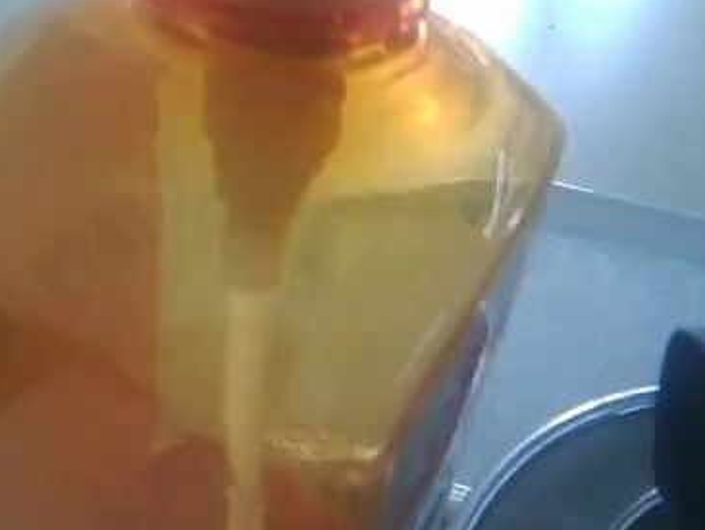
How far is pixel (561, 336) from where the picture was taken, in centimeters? 40.6 centimeters
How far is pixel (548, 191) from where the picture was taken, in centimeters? 47.1 centimeters
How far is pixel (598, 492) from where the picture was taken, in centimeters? 24.9 centimeters
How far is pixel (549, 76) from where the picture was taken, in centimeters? 58.8 centimeters
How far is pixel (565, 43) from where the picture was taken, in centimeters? 62.6 centimeters
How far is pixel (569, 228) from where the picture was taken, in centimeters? 46.4 centimeters
